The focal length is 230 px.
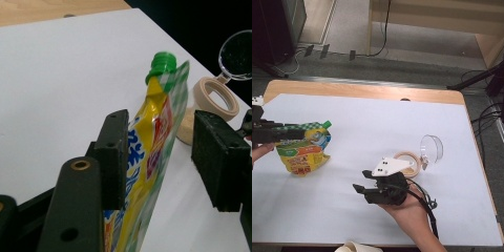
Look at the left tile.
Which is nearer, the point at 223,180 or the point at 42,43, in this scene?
the point at 223,180

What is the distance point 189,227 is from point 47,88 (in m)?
0.273

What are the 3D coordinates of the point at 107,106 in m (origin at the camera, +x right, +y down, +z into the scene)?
(-0.028, -0.031, 0.363)

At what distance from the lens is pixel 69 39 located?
419 millimetres

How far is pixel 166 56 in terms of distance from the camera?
143 millimetres

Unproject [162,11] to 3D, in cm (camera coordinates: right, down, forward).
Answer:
(12.3, -38.8, 76.1)

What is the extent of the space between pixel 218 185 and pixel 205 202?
28.9 centimetres

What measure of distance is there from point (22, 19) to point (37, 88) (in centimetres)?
18.8

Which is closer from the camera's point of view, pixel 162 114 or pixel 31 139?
pixel 162 114

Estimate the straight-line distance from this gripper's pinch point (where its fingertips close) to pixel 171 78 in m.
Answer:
0.037

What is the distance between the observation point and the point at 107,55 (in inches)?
17.48

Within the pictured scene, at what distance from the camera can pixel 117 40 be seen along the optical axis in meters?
0.488

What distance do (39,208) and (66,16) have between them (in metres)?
0.508

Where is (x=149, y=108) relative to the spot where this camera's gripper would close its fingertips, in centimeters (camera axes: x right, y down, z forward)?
(-0.3, -1.2, 1.4)

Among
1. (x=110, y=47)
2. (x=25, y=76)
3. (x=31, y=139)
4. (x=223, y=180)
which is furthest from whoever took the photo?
(x=110, y=47)

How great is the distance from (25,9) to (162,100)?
0.436 m

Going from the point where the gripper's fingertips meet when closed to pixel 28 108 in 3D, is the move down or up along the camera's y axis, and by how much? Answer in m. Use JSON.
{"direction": "up", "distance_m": 0.024}

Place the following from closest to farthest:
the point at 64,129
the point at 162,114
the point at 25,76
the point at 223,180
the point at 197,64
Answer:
1. the point at 223,180
2. the point at 162,114
3. the point at 64,129
4. the point at 25,76
5. the point at 197,64

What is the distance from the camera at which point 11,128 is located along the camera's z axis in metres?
0.270

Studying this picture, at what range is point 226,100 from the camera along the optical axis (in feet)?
1.243

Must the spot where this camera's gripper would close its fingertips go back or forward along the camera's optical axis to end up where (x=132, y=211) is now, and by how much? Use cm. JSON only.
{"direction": "forward", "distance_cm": 3.1}

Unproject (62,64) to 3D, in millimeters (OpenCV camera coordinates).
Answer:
(-102, -99, 372)

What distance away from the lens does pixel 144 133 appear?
12.4cm

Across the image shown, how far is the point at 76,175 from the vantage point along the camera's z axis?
69mm

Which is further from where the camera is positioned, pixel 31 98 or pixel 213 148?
pixel 31 98

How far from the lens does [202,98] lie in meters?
0.337
